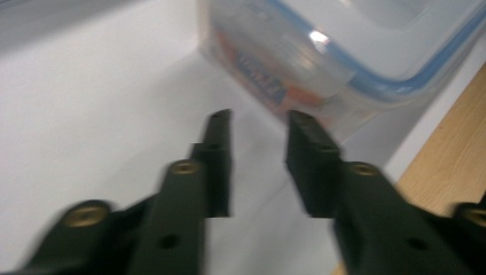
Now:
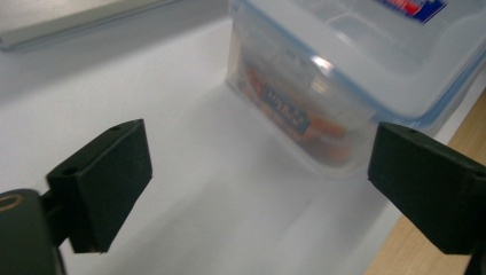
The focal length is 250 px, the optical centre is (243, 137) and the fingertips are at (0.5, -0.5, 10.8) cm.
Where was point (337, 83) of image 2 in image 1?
[307, 42]
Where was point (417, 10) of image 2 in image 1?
out of view
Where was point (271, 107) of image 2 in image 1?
[245, 74]
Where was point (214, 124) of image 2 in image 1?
[184, 97]
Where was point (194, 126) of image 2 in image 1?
[160, 100]
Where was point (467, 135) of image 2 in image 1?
[472, 100]
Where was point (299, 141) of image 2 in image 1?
[277, 112]
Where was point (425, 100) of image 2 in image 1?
[418, 57]
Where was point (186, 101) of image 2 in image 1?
[152, 72]
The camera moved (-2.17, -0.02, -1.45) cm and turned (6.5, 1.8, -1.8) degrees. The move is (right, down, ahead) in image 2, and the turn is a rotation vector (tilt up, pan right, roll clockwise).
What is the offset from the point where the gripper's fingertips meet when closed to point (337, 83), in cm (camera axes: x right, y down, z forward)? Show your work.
Same point in image 1: (307, 42)
Lens distortion: small
With the camera's turn undone = (307, 42) rotated by (-6.5, -1.8, 1.8) degrees = (299, 76)
Shift in x = 299 − 337 = -38 px
Pixels from centre = 299 − 243 = 56 px
Depth = (focal length × move right − pixels from centre × move ahead) / shift = (250 × (-2.17) − 56 × (-1.45)) / (-38) = (-542.5 − (-81.2)) / (-38) = -461.3 / (-38) = 12.1 cm
Right of the camera = (x − centre x) × depth / focal length = (337 − 243) × 12.1 / 250 = 4.5 cm
Down from the camera = (y − centre y) × depth / focal length = (83 − 137) × 12.1 / 250 = -2.6 cm
Offset = (right, down, depth) − fingertips = (4.5, -2.6, 12.1) − (0.5, -0.5, 10.8) = (4.0, -2.1, 1.3) cm
Would the fingertips close on that exact spot? no
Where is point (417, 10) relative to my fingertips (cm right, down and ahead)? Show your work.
Same point in image 1: out of view, so can't triangulate
Depth by eye ≈ 15.3 cm
Right of the camera ≈ 10.8 cm
Down from the camera ≈ -7.9 cm
Offset = (right, down, depth) − fingertips = (10.8, -7.9, 15.3) − (0.5, -0.5, 10.8) = (10.3, -7.4, 4.5) cm
Would the fingertips close on that exact spot? no
